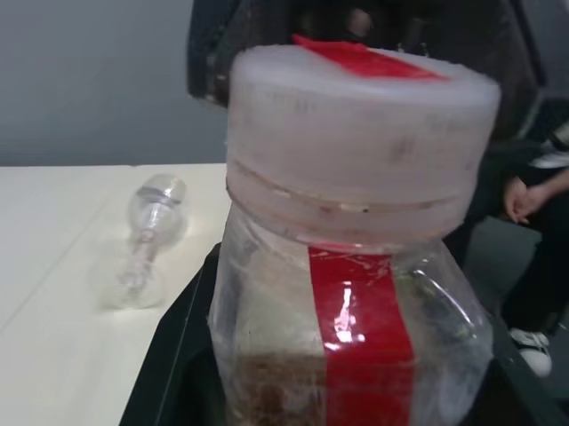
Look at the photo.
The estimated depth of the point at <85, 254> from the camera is three hundred ninety-three millimetres.
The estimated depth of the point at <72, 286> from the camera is three hundred fifty-two millimetres.
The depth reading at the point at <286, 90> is sixty-two millimetres.
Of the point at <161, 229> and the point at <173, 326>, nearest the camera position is the point at <173, 326>.
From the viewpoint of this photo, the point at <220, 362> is sixty-one millimetres away.
